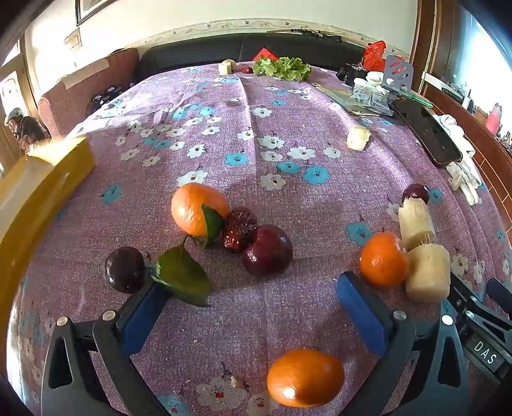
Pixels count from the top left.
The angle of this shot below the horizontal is 53 degrees.
